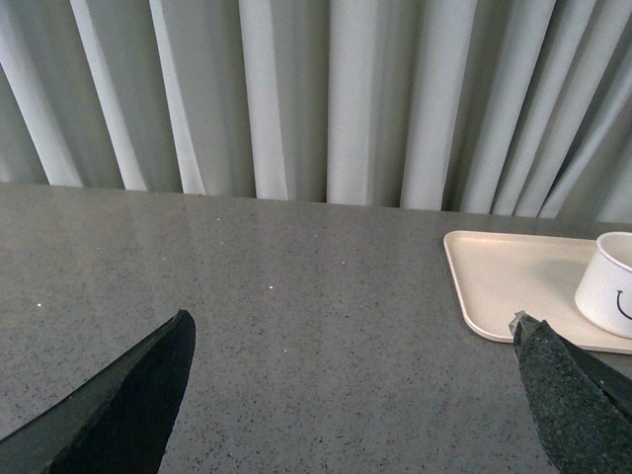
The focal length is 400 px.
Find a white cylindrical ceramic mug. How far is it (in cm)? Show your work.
Position in the image: (604, 291)
Endpoints: (603, 234), (603, 328)
Size in the image = 328 − 234 = 94 px
Real size ≈ 10.4 cm
Depth = focal length × real size / size in the image = 400 × 10.4 / 94 = 44.3 cm
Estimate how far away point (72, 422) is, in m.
0.063
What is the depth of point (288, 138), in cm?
64.8
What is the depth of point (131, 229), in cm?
62.3
